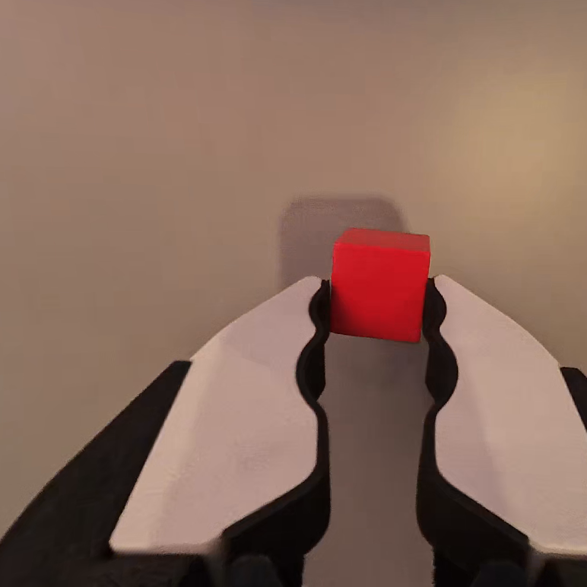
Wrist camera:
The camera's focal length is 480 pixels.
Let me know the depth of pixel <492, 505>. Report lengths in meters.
0.063 meters
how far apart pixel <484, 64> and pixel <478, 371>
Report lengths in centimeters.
12.5 centimeters
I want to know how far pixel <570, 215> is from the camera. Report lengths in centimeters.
16.1 centimeters
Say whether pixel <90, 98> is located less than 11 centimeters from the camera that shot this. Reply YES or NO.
NO
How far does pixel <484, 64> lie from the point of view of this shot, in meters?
0.161 meters
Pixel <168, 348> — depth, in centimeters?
21.9 centimeters
